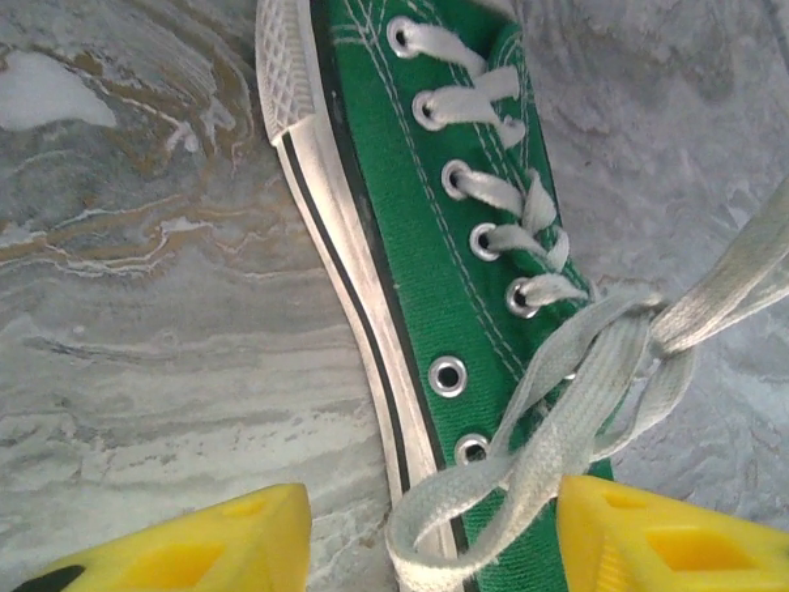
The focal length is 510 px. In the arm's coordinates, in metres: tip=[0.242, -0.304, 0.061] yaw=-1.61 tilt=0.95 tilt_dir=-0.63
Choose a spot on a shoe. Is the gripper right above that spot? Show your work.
Shoe: at (402, 123)
Going straight down, the gripper lands at: (428, 507)
Offset right in the picture ≈ -0.003 m
Offset up in the picture ≈ 0.084 m
Picture right, in the arm's axes = (cos(yaw), sin(yaw)) = (cos(-1.61), sin(-1.61)) = (-0.039, -0.999)
Picture up, in the arm's axes = (-sin(yaw), cos(yaw)) = (0.999, -0.039)
Move = offset right × picture right + offset up × picture up = -0.003 × (-0.039, -0.999) + 0.084 × (0.999, -0.039) = (0.084, 0.000) m
Goal = tip + move = (0.242, -0.304) + (0.084, 0.000) = (0.326, -0.304) m
Length of the move = √(0.084² + 0.000²) = 0.084 m
Lined up (within 0.02 m)? 0.084 ≥ 0.02, so no
